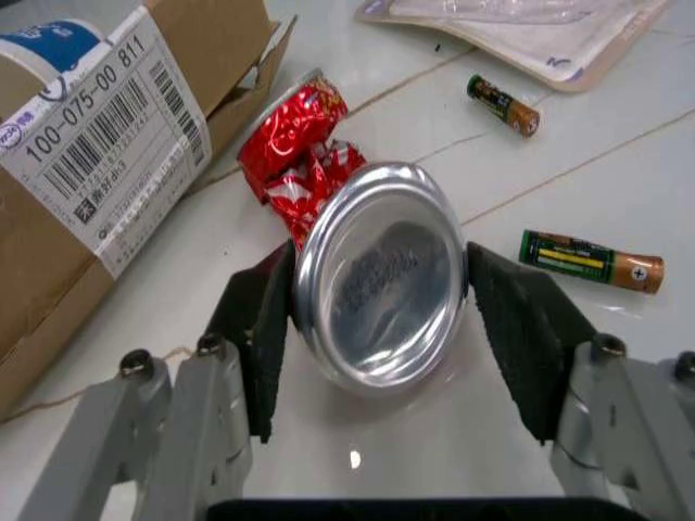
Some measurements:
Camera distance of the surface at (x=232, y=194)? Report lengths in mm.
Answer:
203 millimetres from the camera.
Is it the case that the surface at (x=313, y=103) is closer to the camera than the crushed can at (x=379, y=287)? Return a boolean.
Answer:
False
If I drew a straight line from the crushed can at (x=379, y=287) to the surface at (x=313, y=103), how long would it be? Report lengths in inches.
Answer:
It comes to 2.8 inches.
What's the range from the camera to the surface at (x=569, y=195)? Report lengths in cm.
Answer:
14.9 centimetres, roughly.
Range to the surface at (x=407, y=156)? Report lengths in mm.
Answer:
The surface at (x=407, y=156) sits about 186 millimetres away.
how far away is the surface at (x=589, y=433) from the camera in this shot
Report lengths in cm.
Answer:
7.2 centimetres, roughly.
